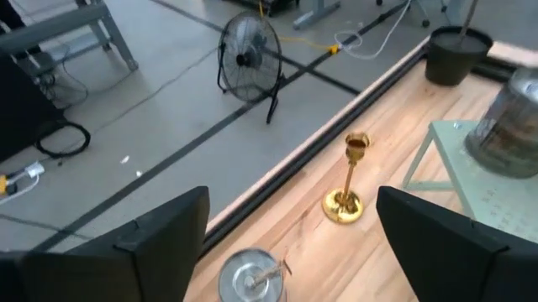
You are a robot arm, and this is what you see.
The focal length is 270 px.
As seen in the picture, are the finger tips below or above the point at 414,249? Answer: above
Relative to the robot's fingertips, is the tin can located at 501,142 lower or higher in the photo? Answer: higher
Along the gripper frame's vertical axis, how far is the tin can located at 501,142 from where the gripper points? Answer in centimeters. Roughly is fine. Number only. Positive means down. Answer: 3
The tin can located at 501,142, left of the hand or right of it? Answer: right
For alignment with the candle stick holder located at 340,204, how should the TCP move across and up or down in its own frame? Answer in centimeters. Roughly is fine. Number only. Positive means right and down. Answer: (10, 17)
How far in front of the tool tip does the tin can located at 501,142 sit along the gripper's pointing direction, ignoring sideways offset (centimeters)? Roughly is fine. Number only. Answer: 17
